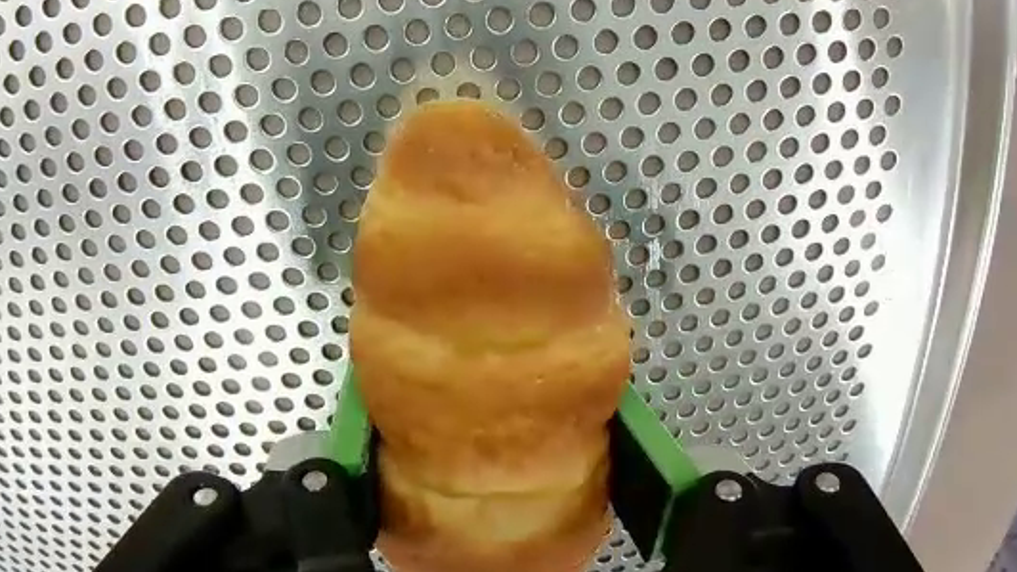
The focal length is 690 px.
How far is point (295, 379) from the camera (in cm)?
16.0
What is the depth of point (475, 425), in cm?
10.6
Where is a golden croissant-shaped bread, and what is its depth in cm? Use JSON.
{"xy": [488, 322], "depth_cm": 10.6}
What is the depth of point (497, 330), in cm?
10.6
